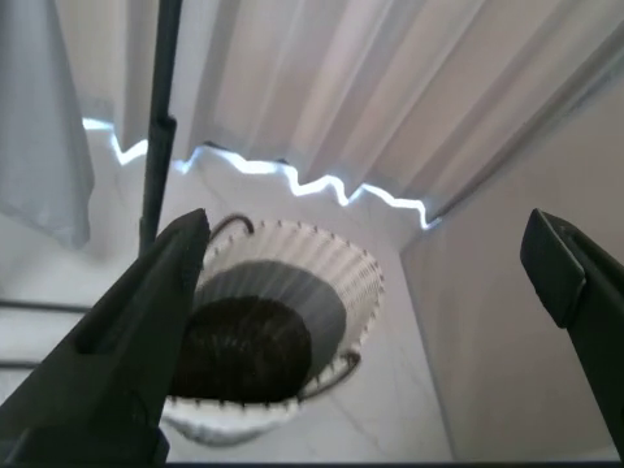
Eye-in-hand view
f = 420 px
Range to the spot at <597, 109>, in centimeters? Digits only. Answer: 98.6
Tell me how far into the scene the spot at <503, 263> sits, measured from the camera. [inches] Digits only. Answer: 45.8
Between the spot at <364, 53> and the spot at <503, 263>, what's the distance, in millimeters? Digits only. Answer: 693
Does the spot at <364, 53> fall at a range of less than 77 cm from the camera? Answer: No
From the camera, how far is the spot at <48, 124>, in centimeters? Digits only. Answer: 63.5
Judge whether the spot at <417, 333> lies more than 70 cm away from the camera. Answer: Yes
